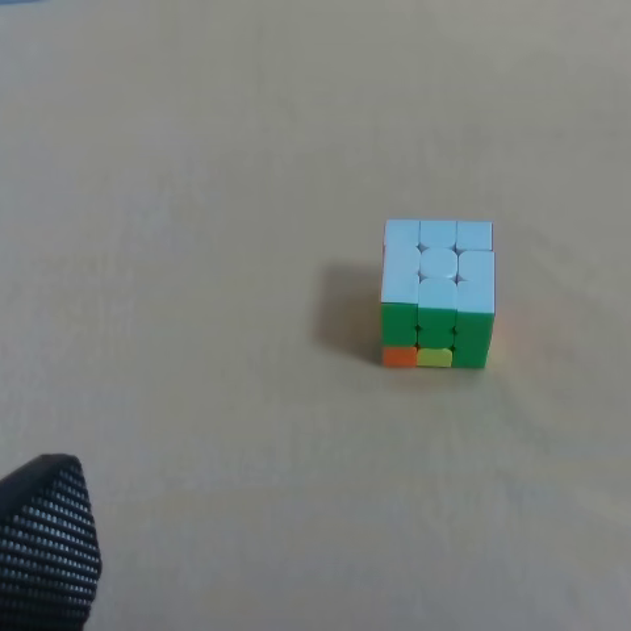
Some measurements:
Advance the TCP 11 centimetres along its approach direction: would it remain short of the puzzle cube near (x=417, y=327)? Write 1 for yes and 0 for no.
1

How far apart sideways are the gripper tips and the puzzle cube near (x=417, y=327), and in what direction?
right by 0.9 centimetres

